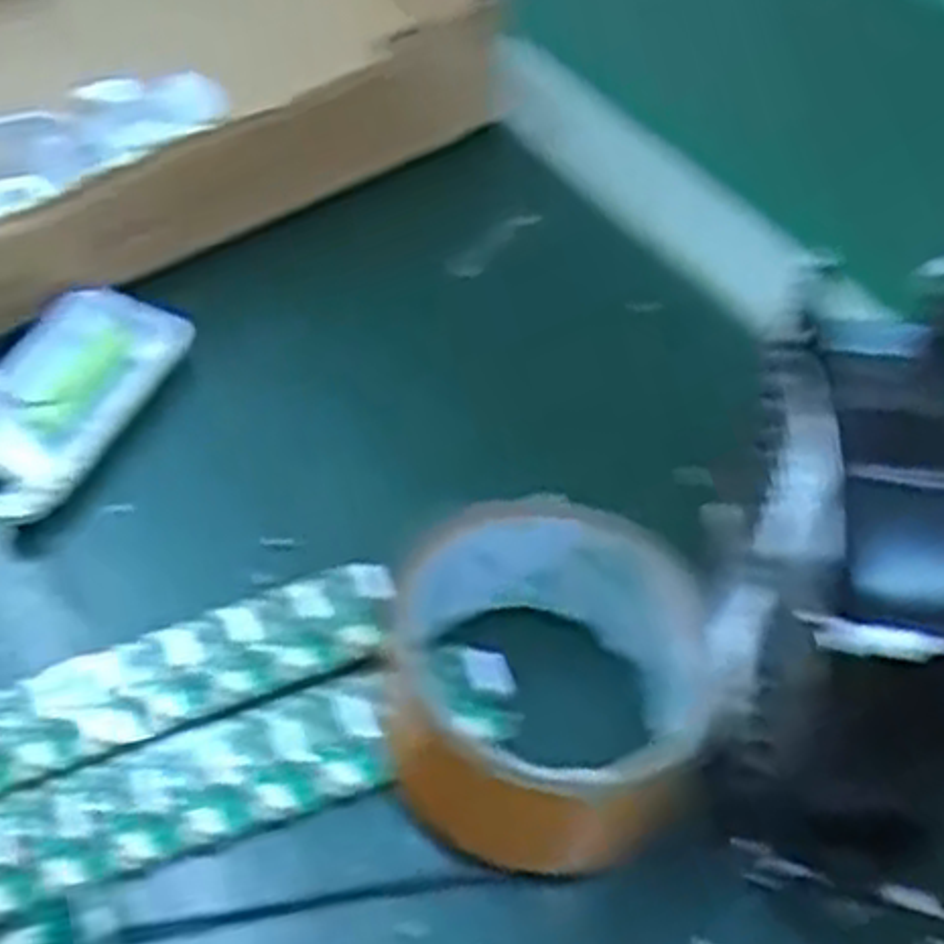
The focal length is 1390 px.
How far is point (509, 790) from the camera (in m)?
0.369
